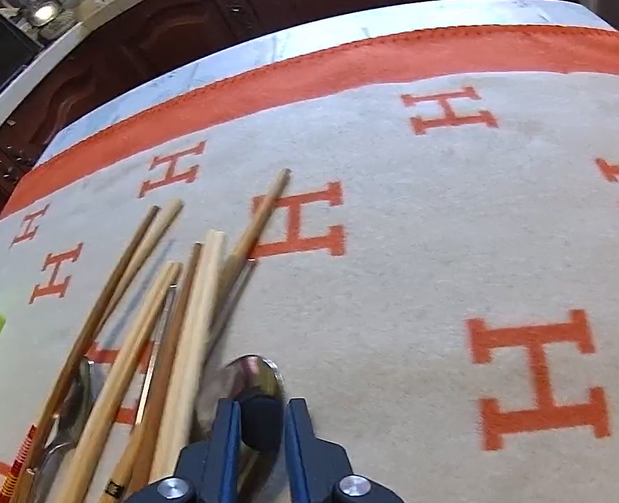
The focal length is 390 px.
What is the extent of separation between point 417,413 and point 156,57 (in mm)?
927

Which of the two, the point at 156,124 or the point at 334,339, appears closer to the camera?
the point at 334,339

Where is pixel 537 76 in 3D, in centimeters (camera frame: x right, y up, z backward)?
(14.6, 11.6, -20.0)

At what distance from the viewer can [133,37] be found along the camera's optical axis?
0.741 metres

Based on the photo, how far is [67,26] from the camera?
2.502 feet

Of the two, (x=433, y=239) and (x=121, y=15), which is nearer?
(x=433, y=239)

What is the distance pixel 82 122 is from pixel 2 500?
18.00 inches

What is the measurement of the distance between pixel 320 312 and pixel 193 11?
81.8 cm

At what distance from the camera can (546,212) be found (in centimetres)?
14.3

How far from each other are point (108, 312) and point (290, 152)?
131 mm

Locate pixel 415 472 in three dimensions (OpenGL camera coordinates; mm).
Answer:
(34, -65, -102)

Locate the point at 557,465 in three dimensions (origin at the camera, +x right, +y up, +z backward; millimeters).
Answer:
(79, -59, -88)

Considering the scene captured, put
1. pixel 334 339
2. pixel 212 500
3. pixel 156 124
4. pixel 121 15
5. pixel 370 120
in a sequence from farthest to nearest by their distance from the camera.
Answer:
pixel 121 15, pixel 156 124, pixel 370 120, pixel 334 339, pixel 212 500

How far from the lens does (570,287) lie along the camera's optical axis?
0.121 meters

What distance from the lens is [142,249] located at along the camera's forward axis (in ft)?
0.670

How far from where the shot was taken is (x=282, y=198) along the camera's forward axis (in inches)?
7.62

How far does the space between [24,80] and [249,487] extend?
2.456 ft

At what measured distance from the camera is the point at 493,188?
15.9cm

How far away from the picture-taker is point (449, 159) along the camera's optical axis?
176 millimetres

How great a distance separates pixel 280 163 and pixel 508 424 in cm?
16.8

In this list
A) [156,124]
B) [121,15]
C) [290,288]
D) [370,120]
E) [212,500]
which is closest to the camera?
[212,500]

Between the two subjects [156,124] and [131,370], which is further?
[156,124]

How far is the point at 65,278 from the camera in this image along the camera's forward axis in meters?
0.221
